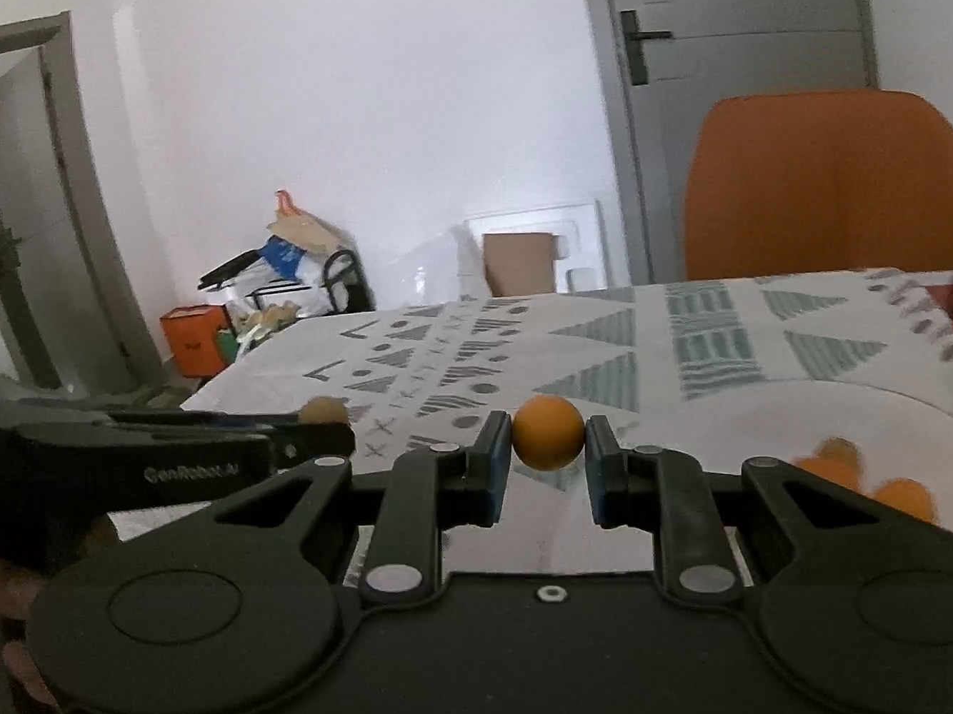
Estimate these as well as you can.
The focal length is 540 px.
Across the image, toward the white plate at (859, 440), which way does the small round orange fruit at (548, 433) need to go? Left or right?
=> right
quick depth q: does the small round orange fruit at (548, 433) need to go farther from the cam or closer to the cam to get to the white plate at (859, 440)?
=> farther
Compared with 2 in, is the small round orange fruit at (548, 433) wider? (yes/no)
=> no
